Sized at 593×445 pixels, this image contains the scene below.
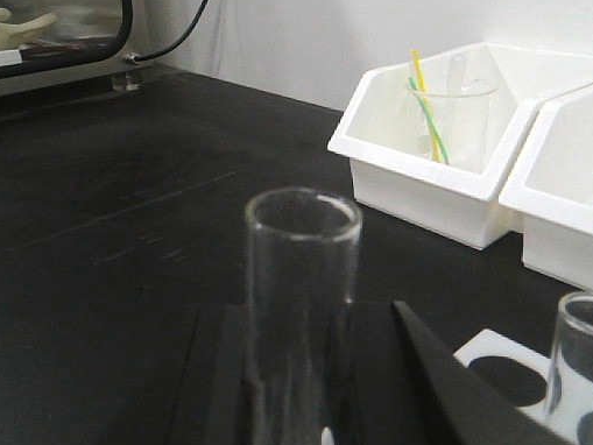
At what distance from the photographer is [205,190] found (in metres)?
0.563

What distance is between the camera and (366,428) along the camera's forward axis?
0.080 metres

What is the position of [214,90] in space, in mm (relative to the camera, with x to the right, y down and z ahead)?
(-132, -215, 922)

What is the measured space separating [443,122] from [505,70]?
133mm

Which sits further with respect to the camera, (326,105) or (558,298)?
(326,105)

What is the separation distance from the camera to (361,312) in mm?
104

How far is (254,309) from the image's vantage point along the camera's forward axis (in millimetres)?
99

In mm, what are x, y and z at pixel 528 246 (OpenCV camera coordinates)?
(164, 17, 411)

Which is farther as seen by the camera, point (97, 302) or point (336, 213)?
point (97, 302)

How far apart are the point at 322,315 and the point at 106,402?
0.828 feet

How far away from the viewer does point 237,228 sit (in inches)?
19.24

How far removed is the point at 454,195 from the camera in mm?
434

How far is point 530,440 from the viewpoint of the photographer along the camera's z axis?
0.228 feet

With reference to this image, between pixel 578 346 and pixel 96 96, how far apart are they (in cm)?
85.5

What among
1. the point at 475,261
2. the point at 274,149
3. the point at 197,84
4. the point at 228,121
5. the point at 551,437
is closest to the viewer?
the point at 551,437

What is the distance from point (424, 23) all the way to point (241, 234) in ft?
1.160

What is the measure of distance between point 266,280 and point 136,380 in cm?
25.8

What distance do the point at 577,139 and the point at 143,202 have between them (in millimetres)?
372

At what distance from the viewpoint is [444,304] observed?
383 mm

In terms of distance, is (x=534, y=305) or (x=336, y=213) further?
(x=534, y=305)

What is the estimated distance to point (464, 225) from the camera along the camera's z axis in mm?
444

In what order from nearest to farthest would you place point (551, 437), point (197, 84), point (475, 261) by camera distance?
point (551, 437)
point (475, 261)
point (197, 84)

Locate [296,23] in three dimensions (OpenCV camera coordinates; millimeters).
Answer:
(1, -283, 806)
